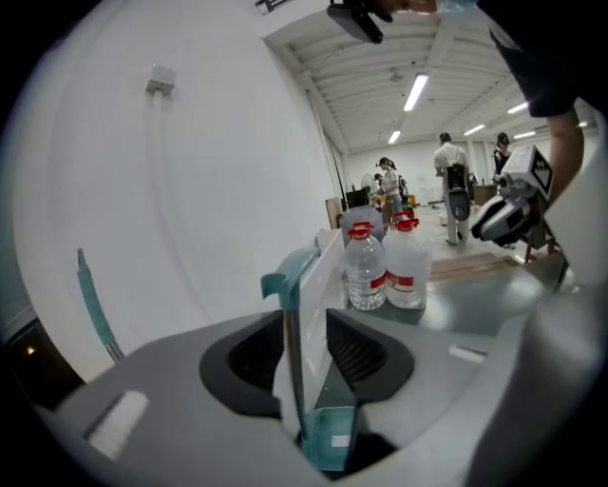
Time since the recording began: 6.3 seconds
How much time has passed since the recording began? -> 6.3 seconds have passed since the recording began.
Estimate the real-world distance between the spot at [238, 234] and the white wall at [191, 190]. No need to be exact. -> 8 inches
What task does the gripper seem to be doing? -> Handling a teal-topped object
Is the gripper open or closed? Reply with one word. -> Open
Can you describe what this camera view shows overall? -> A fisheye view looks past black gripper fingers toward a teal-topped object and two clear plastic jugs with red caps on a grey surface. A plain white wall fills the left side. On the right, a person's arm is near a white and black device, and several people stand farther back in a room with long ceiling lights.
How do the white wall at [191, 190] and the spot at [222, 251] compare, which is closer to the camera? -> the white wall at [191, 190]
